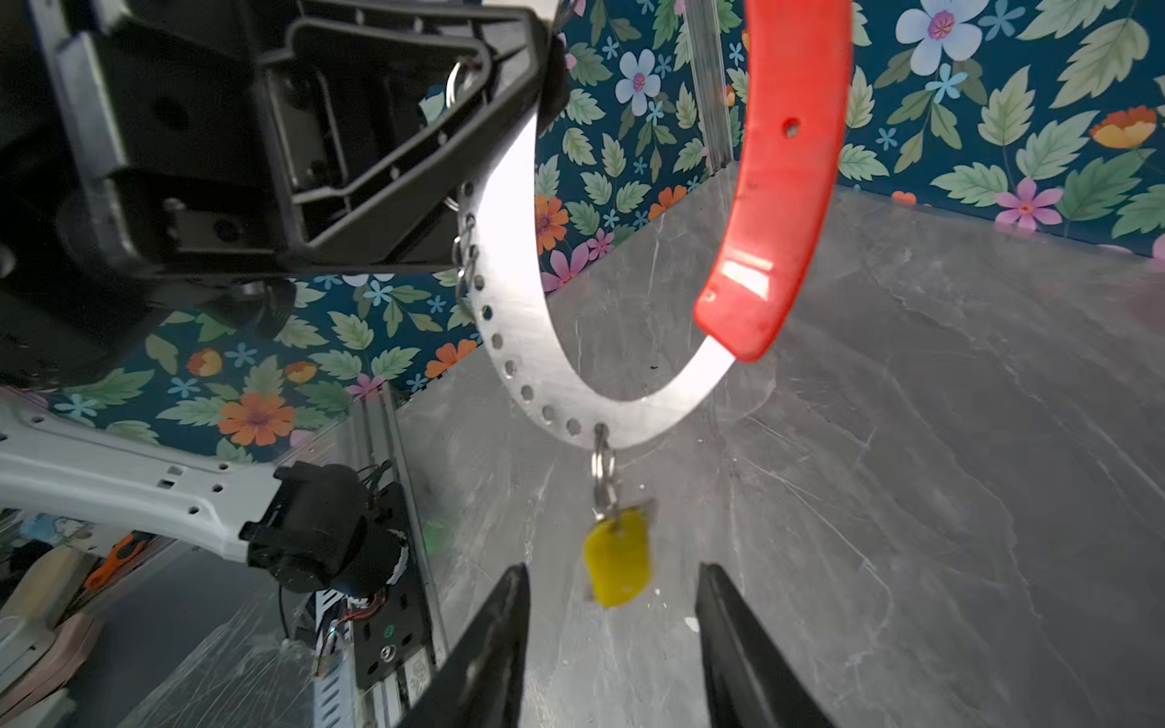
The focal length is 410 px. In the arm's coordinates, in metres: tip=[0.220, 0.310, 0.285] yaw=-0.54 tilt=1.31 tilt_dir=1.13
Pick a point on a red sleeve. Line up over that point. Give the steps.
Red sleeve: at (781, 188)
Where the gripper would land: below the picture
Error right in the picture ≈ 0.054 m
Error up in the picture ≈ 0.039 m
Picture right, in the arm's axes = (cos(yaw), sin(yaw)) = (cos(-0.54), sin(-0.54)) = (0.858, -0.514)
Picture up, in the arm's axes = (-sin(yaw), cos(yaw)) = (0.514, 0.858)
Move = error right × picture right + error up × picture up = 0.054 × (0.858, -0.514) + 0.039 × (0.514, 0.858) = (0.066, 0.006) m
Goal = tip + move = (0.220, 0.310) + (0.066, 0.006) = (0.286, 0.316) m
Length of the move = √(0.066² + 0.006²) = 0.066 m
Lined up to begin with (within 0.02 m)? 0.066 ≥ 0.02, so no
